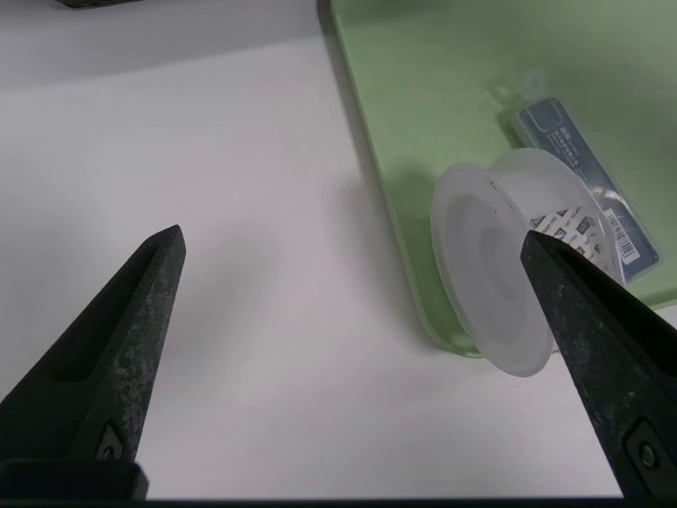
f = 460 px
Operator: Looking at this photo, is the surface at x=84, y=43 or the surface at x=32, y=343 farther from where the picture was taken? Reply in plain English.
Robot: The surface at x=84, y=43 is the more distant one.
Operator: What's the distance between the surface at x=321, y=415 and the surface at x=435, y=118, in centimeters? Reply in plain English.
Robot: About 19.7 centimeters apart.
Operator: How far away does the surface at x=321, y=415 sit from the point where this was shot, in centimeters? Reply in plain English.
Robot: It's roughly 25.4 centimeters from the lens.
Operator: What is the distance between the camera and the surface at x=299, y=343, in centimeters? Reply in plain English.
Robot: That's 26.0 centimeters.
